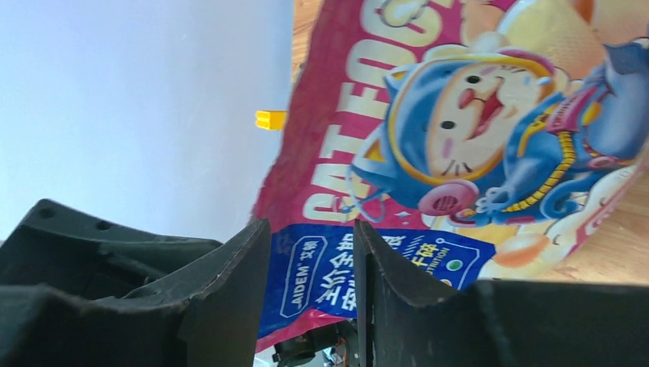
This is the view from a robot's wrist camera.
How far away from the viewer does the surface at (182, 152) sit?
A) 76 centimeters
B) 168 centimeters
C) 51 centimeters
D) 113 centimeters
Answer:
A
How far away from the viewer does the surface at (418, 288) sit?
A) 15 centimeters
B) 7 centimeters
Answer:
B
How far away from the viewer does the surface at (128, 253) sit?
A) 21 centimeters
B) 41 centimeters
Answer:
A
How far away from the viewer does the surface at (444, 243) sit?
A) 15 centimeters
B) 23 centimeters
Answer:
B
How far away from the viewer does the surface at (411, 200) sit?
A) 10 centimeters
B) 5 centimeters
C) 21 centimeters
D) 43 centimeters
Answer:
C
How far away from the viewer does the surface at (59, 50) sit?
A) 133 centimeters
B) 61 centimeters
Answer:
B
In this image, is the surface at (12, 223) over 30 centimeters away from the camera?
A) Yes
B) No
Answer:
A
